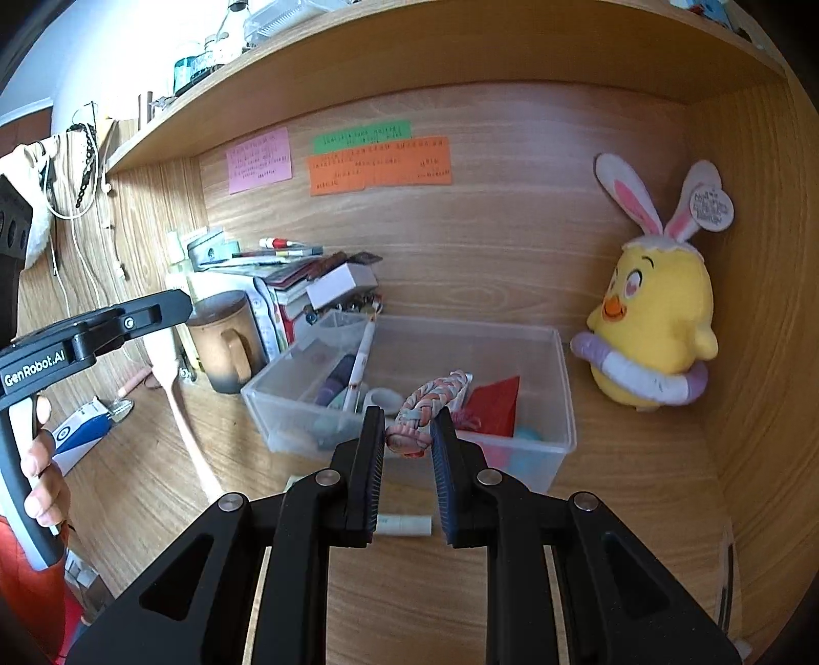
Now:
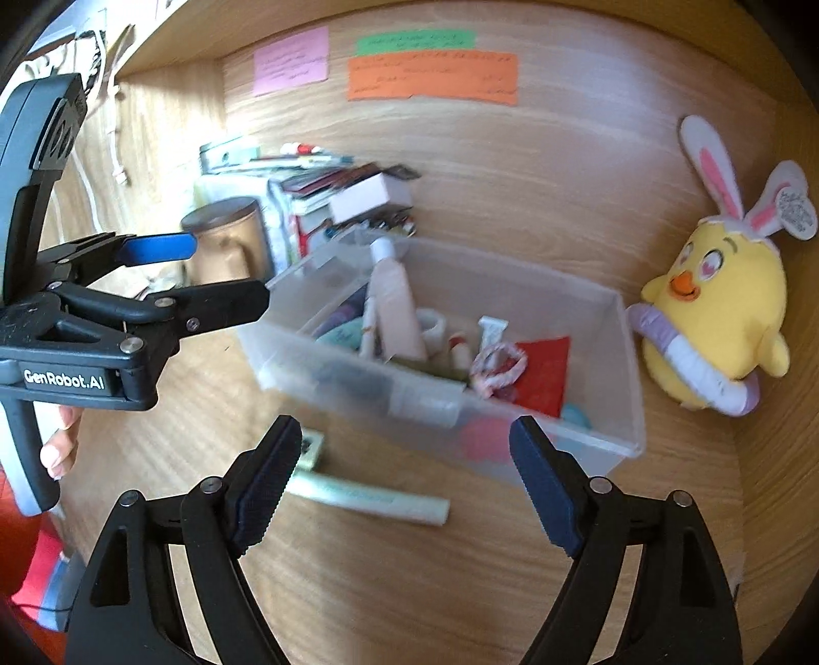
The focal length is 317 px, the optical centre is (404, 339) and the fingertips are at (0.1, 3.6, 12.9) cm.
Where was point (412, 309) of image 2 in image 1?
[387, 376]
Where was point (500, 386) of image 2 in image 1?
[462, 421]
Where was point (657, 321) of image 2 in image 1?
[593, 344]
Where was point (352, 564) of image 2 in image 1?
[362, 575]
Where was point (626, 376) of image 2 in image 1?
[562, 394]
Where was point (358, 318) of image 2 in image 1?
[343, 390]
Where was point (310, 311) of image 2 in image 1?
[303, 386]
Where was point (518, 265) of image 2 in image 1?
[467, 325]
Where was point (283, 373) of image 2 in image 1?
[288, 437]
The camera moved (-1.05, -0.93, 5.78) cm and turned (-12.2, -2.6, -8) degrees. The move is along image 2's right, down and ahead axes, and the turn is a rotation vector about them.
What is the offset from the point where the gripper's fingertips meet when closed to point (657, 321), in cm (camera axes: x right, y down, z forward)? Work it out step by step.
In image 1: (593, 344)
Lens distortion: too large to triangulate
Depth ≈ 19.2 cm
Right of the camera ≈ 20.1 cm
Down from the camera ≈ -1.4 cm
Offset = (right, down, depth) - fingertips = (20.1, -1.4, 19.2) - (0.1, 3.6, 12.9) = (20.0, -5.0, 6.3) cm
If I closed now, would that point be between the fingertips? no
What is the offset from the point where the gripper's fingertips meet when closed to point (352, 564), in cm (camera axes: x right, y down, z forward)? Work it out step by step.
In image 1: (362, 575)
Lens distortion: too large to triangulate
Depth ≈ 14.2 cm
Right of the camera ≈ -2.9 cm
Down from the camera ≈ 12.5 cm
Offset = (right, down, depth) - fingertips = (-2.9, 12.5, 14.2) - (0.1, 3.6, 12.9) = (-3.0, 8.9, 1.3) cm
If I closed now, would that point be between the fingertips? no
